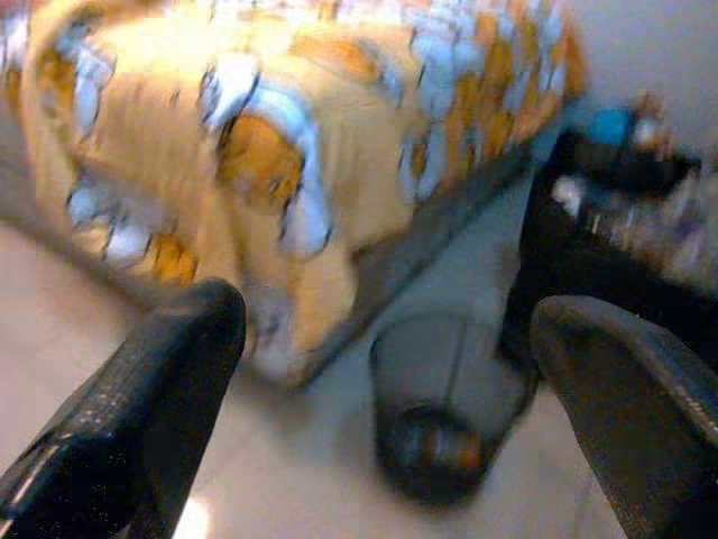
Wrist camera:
When you look at this photo, can you tell me which of the two, the yellow patterned quilt at (282, 124) or the point at (303, 420), is positioned farther away from the camera that took it? Return JSON.
Answer:
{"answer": "point at (303, 420)"}
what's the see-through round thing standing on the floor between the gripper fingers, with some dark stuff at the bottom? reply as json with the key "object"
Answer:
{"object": "trash bin"}
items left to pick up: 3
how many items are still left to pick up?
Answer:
3 items
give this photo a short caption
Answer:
blurry gripper view of a bedroom floor
How far does the point at (281, 259) lie from the point of view of this shot, in inches? Return JSON.
Answer:
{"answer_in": 25.1}
Could you estimate how far the point at (144, 193) is from the camera, in inches? Return JSON.
Answer:
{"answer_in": 28.4}
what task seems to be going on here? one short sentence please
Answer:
the gripper seems to be moving around a bedroom near a bin, but the exact task isn't clear.
